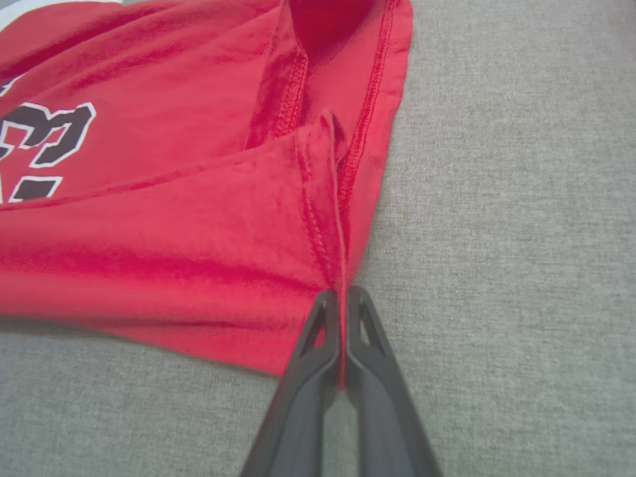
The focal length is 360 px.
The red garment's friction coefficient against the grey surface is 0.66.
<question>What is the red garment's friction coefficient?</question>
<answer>0.66</answer>
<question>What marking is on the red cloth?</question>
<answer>Black characters with white outlines</answer>
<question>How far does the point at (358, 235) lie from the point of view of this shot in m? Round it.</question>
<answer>approx. 0.13 m</answer>
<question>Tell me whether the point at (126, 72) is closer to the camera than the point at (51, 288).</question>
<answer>no</answer>
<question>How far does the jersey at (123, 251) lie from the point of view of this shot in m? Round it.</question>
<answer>approx. 0.14 m</answer>
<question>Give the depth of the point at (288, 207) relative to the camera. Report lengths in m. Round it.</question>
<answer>approx. 0.13 m</answer>
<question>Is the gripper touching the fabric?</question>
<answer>Yes, it is.</answer>
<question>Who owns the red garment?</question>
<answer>Can't tell from the photo.</answer>
